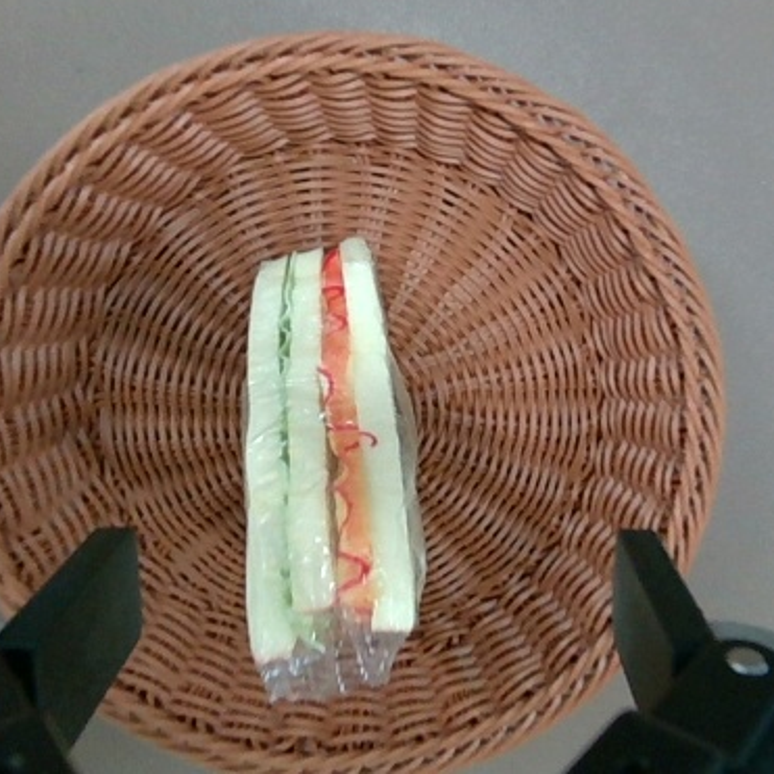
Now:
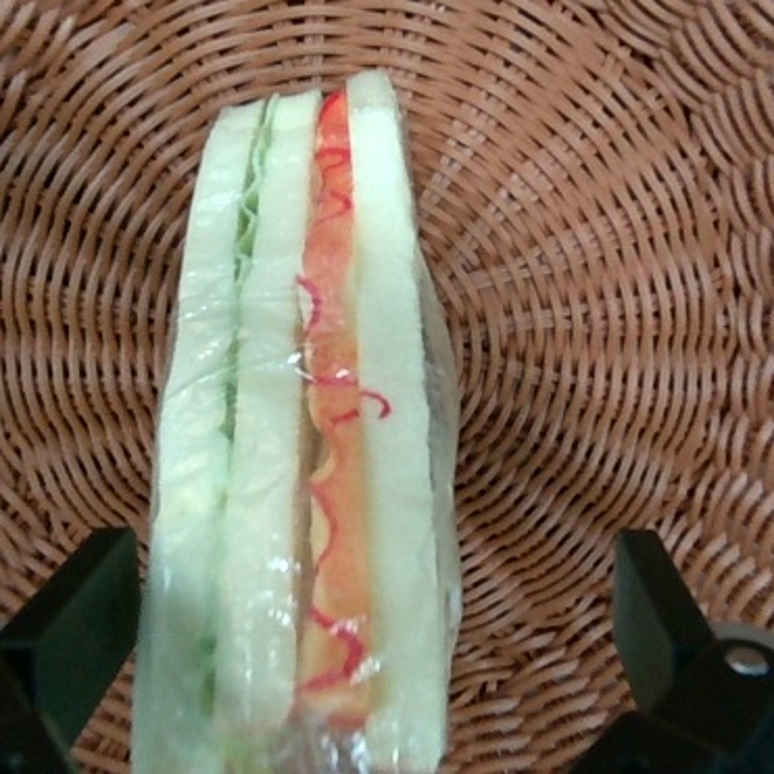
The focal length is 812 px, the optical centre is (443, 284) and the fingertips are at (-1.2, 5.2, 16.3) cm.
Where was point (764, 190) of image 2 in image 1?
[605, 294]
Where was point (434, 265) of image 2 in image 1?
[399, 353]
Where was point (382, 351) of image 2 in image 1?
[371, 409]
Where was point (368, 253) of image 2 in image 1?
[359, 352]
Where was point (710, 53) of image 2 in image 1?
[562, 213]
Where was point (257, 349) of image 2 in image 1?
[298, 411]
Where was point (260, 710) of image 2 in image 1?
[316, 602]
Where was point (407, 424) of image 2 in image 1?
[387, 449]
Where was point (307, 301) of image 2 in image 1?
[325, 382]
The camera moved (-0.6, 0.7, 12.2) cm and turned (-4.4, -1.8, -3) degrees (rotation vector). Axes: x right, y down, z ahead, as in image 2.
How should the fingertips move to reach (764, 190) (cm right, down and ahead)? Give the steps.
Same point in image 1: (605, 294)
Lens distortion: small
Without the rotation = (605, 294) rotated by (4.4, 1.8, 3) degrees = (633, 241)
Shift in x = 633 - 764 = -131 px
Pixels from centre = 633 - 443 = 190 px
Depth = (focal length × move right - pixels from centre × move ahead) / shift = (812 × (-0.6) - 190 × 12.2) / (-131) = (-487.2 - 2318) / (-131) = -2805.2 / (-131) = 21.4 cm
Right of the camera = (x - centre x) × depth / focal length = (764 - 443) × 21.4 / 812 = 8.5 cm
Down from the camera = (y - centre y) × depth / focal length = (190 - 284) × 21.4 / 812 = -2.5 cm
Offset = (right, down, depth) - fingertips = (8.5, -2.5, 21.4) - (-1.2, 5.2, 16.3) = (9.7, -7.7, 5.1) cm
Between the fingers? no
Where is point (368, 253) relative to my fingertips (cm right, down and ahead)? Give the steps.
Same point in image 1: (359, 352)
Lens distortion: small
Without the rotation = (359, 352) rotated by (4.4, 1.8, 3) degrees = (383, 286)
Shift in y = 286 - 253 = 33 px
Pixels from centre = 286 - 284 = 2 px
Depth = (focal length × move down - pixels from centre × move ahead) / shift = (812 × 0.7 - 2 × 12.2) / 33 = (568.4 - 24.4) / 33 = 544 / 33 = 16.5 cm
Right of the camera = (x - centre x) × depth / focal length = (368 - 443) × 16.5 / 812 = -1.5 cm
Down from the camera = (y - centre y) × depth / focal length = (253 - 284) × 16.5 / 812 = -0.6 cm
Offset = (right, down, depth) - fingertips = (-1.5, -0.6, 16.5) - (-1.2, 5.2, 16.3) = (-0.3, -5.8, 0.2) cm
Between the fingers? no
